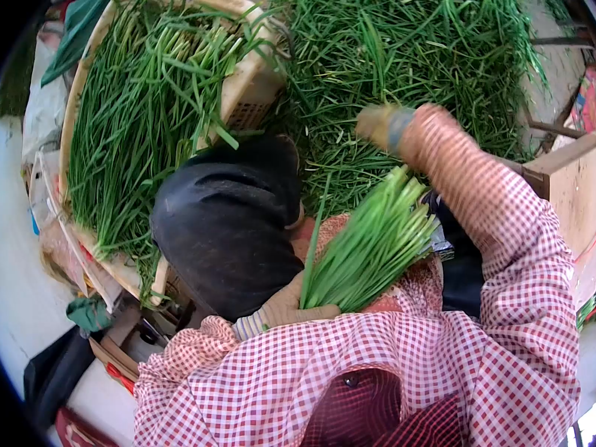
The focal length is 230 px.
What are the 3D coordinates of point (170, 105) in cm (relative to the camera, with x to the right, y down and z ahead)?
(-20.8, -18.4, 28.6)

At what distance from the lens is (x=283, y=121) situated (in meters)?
0.576

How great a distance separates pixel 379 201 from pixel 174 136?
0.334 m

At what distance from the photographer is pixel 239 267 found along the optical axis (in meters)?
0.249

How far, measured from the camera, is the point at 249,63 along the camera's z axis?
0.761 ft

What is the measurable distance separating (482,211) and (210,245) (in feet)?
0.966

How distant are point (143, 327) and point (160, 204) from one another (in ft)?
3.547

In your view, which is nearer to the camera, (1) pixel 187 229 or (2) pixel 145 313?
(1) pixel 187 229

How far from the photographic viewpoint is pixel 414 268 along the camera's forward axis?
37.7 cm

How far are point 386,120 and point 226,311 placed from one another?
326 mm

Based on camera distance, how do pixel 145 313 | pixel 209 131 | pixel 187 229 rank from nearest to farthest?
pixel 187 229, pixel 209 131, pixel 145 313

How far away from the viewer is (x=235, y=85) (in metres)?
0.248

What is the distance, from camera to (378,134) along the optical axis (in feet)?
0.916

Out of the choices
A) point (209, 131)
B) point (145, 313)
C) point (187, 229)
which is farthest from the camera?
point (145, 313)

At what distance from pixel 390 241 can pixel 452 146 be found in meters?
0.145

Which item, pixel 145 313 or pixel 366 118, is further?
pixel 145 313

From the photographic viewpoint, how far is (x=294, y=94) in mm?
539

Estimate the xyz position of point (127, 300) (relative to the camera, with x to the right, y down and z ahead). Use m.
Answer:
(-0.866, 0.383, 0.861)

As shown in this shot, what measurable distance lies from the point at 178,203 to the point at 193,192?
0.72 inches

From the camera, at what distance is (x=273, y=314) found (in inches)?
10.21

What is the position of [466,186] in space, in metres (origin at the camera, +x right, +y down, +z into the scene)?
(0.184, -0.041, 0.199)

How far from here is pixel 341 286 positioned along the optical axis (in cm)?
26.7

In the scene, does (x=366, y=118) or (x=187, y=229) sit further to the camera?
(x=366, y=118)
